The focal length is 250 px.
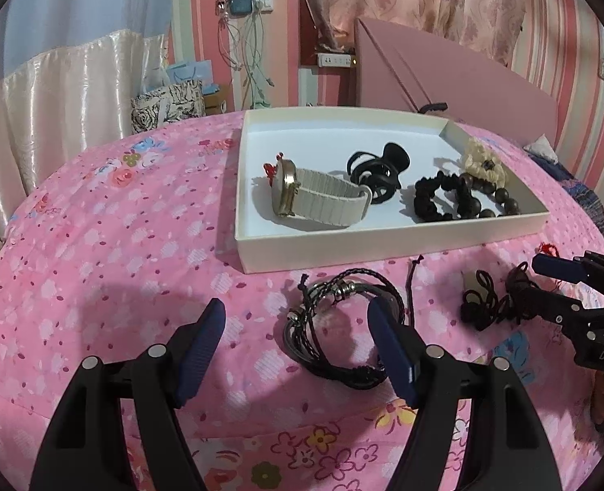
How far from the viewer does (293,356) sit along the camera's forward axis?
0.122 m

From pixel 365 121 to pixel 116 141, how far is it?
1.407ft

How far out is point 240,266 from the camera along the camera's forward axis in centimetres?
16.2

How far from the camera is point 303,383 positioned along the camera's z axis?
111 millimetres

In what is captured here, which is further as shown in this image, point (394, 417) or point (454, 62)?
point (454, 62)

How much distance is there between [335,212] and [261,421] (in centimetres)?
13.4

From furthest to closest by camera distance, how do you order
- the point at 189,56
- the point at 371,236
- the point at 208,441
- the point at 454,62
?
the point at 454,62, the point at 189,56, the point at 371,236, the point at 208,441

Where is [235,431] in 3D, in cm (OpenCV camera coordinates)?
(-3.1, 8.9, 9.2)

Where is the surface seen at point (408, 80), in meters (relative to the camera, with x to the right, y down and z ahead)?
(0.473, -0.715, 0.848)

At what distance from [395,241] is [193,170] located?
21.4cm

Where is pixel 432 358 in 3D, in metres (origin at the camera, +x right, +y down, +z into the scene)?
(0.043, 0.037, 0.069)

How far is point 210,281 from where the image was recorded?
0.501 ft

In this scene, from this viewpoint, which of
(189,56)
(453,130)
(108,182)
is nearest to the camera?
(108,182)

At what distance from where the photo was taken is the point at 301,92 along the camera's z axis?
951mm

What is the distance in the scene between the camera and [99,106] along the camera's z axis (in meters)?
0.342

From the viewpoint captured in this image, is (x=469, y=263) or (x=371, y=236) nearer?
(x=371, y=236)

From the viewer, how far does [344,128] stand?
32.3 centimetres

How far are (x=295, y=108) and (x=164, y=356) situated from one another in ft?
1.044

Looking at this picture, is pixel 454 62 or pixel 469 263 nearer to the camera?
pixel 469 263

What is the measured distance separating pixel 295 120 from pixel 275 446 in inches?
13.40

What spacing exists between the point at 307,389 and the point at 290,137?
0.280m

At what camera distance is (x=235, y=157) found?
266mm

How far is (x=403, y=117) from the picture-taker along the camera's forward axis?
32.3 centimetres
